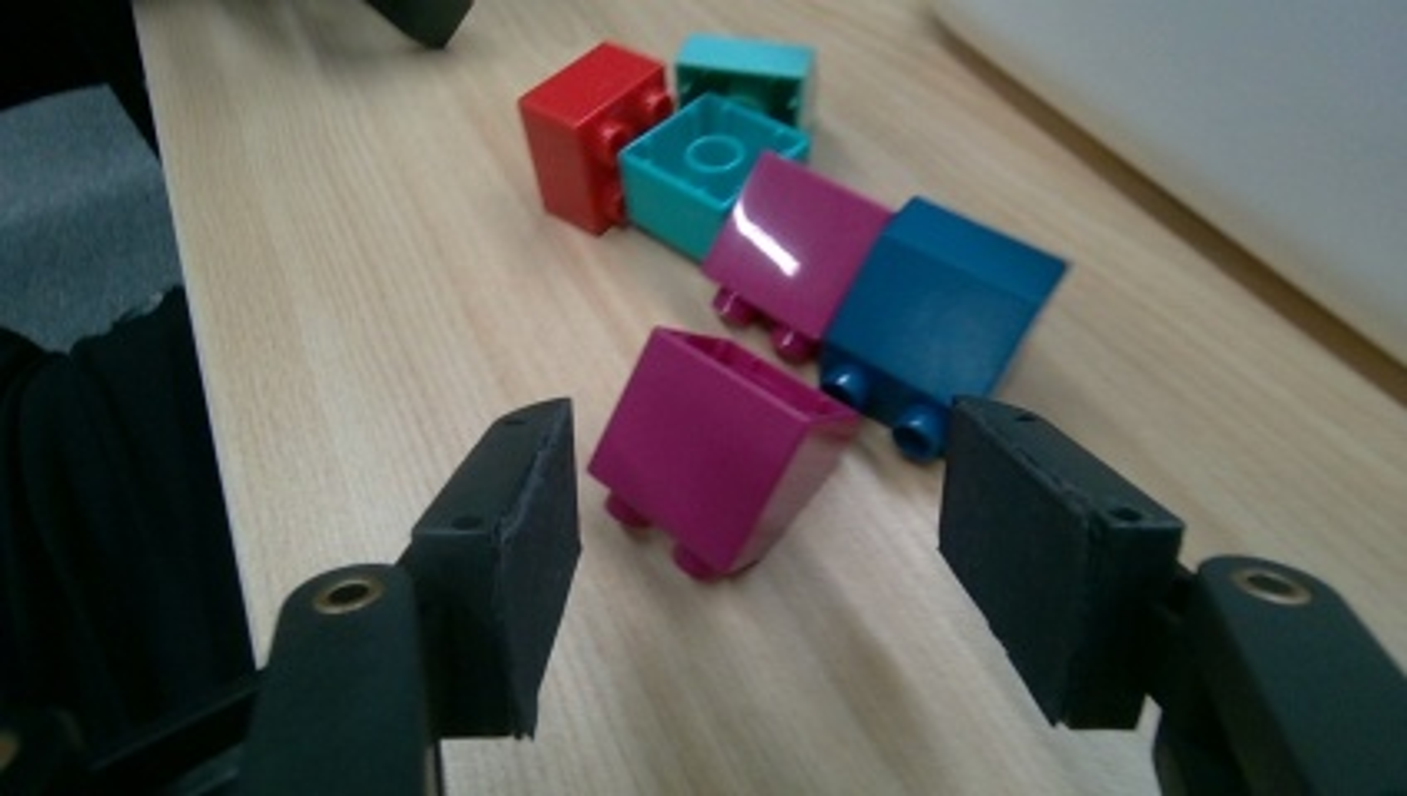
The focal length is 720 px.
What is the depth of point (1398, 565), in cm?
12.4
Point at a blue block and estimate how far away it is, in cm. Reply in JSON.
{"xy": [954, 283], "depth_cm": 12.6}
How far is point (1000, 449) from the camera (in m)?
0.083
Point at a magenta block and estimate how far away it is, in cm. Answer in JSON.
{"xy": [725, 439], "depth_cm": 11.4}
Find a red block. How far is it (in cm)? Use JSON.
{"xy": [602, 101], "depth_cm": 16.0}
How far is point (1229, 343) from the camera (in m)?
0.154
